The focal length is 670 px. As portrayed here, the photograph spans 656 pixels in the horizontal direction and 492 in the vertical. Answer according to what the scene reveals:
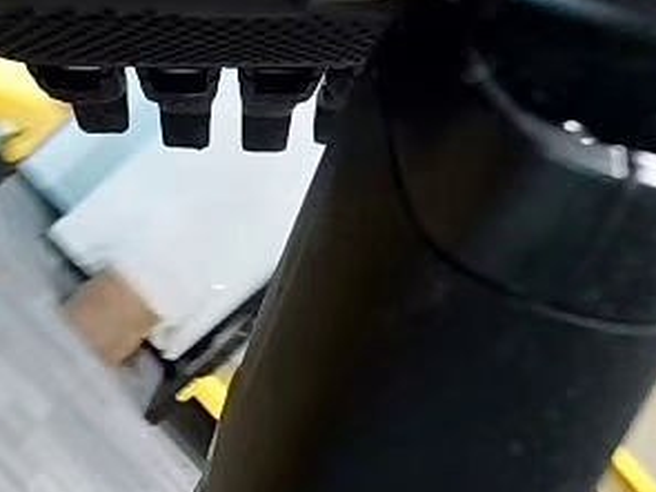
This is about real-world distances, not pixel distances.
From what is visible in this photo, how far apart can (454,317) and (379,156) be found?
0.051 ft

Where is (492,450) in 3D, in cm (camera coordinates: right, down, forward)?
(1.5, 1.9, 6.7)

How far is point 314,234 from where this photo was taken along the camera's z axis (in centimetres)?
7.2

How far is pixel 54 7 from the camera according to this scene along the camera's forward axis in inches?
2.53

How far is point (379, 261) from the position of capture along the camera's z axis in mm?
62

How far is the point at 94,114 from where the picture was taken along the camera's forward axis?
5.11 inches

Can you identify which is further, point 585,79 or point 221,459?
point 221,459

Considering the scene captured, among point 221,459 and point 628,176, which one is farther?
point 221,459

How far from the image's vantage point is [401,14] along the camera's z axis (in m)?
0.06

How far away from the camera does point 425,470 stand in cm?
6.9

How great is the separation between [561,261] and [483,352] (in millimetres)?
11

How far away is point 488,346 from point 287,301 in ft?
0.07

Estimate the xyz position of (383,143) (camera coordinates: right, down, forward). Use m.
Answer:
(0.005, -0.009, 0.062)

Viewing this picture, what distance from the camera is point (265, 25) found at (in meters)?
0.07

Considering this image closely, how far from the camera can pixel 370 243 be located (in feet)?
0.21

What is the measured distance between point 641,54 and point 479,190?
0.02 meters

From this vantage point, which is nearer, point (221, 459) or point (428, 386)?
point (428, 386)

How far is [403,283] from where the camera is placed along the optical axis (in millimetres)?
62

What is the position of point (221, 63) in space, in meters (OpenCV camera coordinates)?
(-0.015, -0.025, 0.090)
